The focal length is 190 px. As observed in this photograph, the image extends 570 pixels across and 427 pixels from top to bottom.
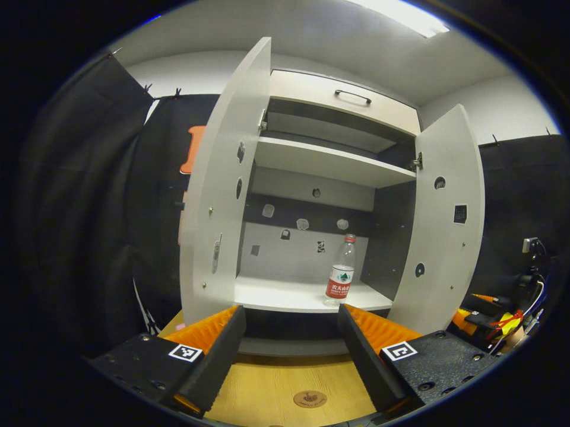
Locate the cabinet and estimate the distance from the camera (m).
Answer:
[329,160], 0.516 m

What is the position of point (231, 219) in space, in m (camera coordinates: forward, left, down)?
(0.303, 0.088, 0.011)

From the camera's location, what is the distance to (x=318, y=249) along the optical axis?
2.300ft

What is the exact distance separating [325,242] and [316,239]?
3.8 cm

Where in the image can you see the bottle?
(341, 274)

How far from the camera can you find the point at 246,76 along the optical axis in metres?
0.185

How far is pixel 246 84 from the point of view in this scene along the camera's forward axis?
0.655 feet

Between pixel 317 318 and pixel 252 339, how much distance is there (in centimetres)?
28.2

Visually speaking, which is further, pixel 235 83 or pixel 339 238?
pixel 339 238

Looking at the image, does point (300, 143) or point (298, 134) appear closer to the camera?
point (300, 143)

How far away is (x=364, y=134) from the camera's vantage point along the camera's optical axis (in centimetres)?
57.7

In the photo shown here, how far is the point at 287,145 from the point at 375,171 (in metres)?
0.281

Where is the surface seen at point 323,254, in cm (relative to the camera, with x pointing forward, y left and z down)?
(70.2, -14.6, 18.0)

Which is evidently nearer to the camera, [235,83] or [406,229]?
[235,83]

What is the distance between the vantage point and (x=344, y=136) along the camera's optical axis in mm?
633

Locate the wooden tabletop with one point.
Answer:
[276,385]

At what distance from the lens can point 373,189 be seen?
733 millimetres

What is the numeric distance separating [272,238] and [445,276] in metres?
0.570

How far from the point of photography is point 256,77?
0.762 feet

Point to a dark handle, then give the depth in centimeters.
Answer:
(367, 101), 44.5 centimeters

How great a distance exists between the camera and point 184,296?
0.153 metres
